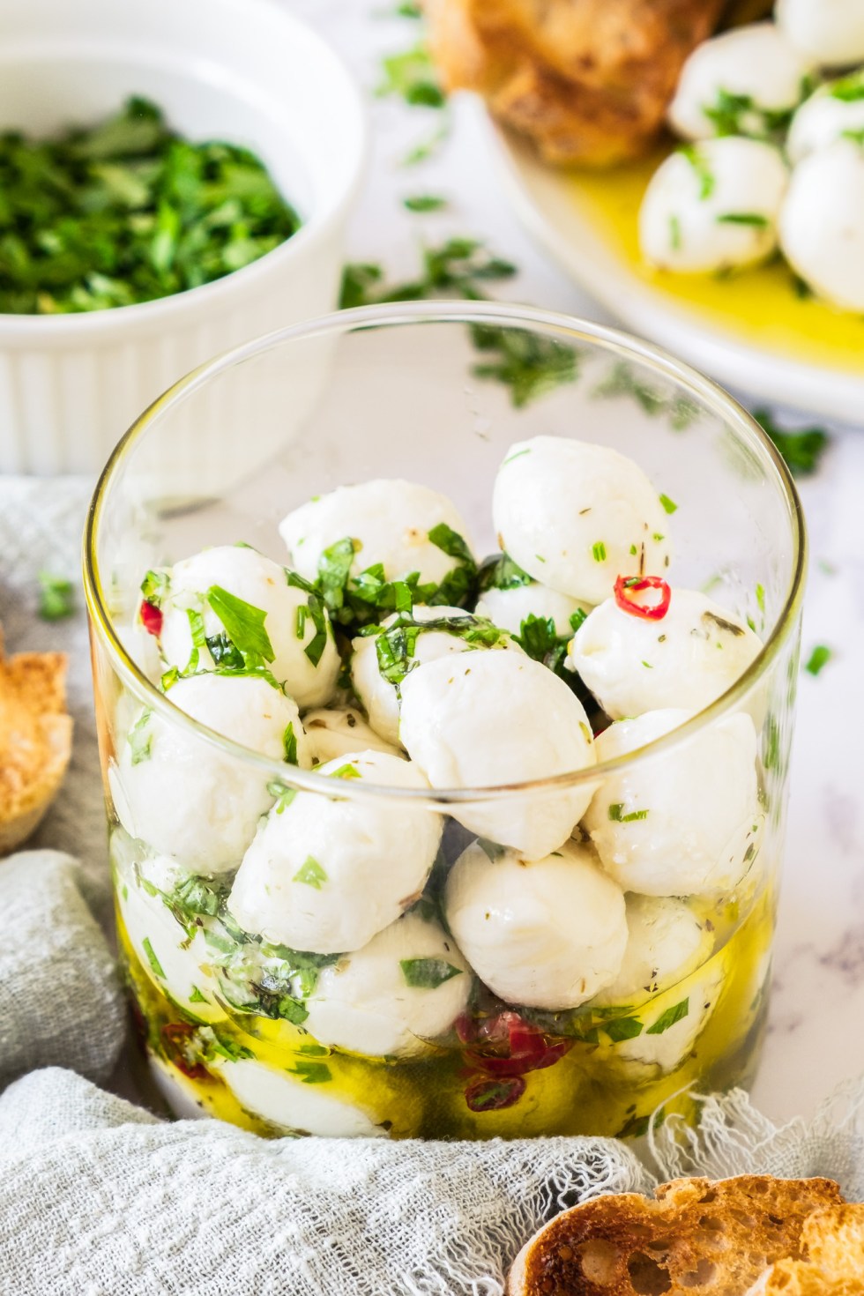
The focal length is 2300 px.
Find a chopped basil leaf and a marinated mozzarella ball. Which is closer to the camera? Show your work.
Chopped basil leaf: pixel (242, 623), depth ≈ 28.4 cm
Marinated mozzarella ball: pixel (337, 860), depth ≈ 25.6 cm
Comparison: 25.6 < 28.4
Closer: marinated mozzarella ball
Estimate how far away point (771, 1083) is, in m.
0.325
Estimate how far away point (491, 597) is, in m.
0.304
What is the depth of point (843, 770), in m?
0.369
